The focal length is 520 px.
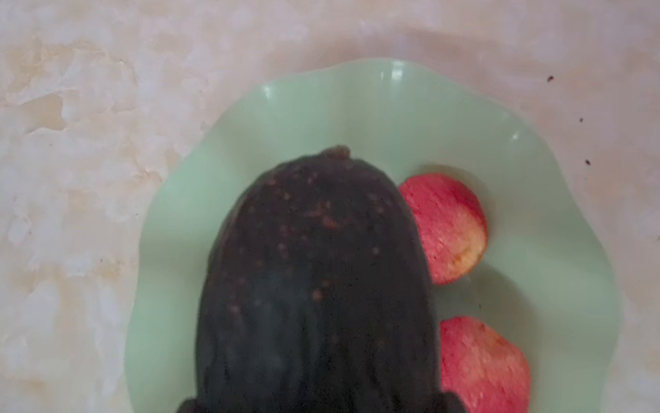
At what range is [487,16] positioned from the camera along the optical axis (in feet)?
1.119

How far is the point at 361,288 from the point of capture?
8.3 centimetres

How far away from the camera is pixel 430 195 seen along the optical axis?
265 millimetres

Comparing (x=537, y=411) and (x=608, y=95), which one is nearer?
(x=537, y=411)

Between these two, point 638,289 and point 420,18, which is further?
point 420,18

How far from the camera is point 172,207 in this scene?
273 millimetres

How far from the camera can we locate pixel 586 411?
8.95 inches

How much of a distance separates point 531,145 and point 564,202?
1.18 inches

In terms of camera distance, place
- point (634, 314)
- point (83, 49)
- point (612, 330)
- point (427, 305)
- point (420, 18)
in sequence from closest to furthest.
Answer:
point (427, 305) < point (612, 330) < point (634, 314) < point (420, 18) < point (83, 49)

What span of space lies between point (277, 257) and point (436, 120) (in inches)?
8.28

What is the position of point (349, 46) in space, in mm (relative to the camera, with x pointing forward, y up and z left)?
(346, 104, -13)

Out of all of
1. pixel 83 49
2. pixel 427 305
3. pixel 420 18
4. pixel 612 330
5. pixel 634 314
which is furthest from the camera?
pixel 83 49

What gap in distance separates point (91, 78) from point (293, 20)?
6.00 inches

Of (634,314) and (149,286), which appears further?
(634,314)

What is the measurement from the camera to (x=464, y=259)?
265 mm

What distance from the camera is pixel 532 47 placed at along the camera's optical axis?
1.092 feet

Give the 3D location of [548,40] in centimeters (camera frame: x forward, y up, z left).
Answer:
(33.3, 10.3, -14.3)

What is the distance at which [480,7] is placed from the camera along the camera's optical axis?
1.127 ft

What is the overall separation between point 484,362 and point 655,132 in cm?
18.5

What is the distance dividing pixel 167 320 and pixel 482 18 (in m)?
0.263

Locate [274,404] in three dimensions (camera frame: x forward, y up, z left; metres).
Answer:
(0.078, -0.026, 0.008)

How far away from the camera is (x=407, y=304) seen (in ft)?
0.282
